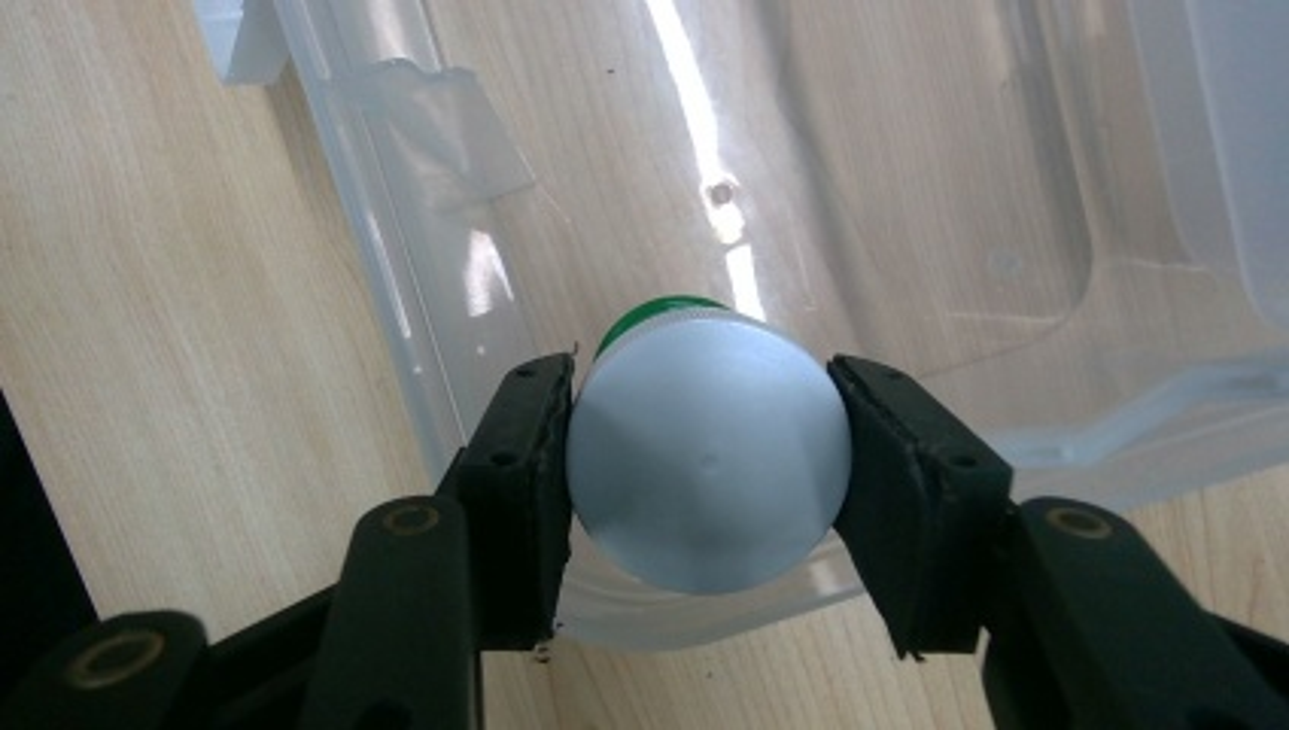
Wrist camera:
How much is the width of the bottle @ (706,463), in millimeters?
38 mm
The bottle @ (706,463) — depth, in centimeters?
8.8 cm
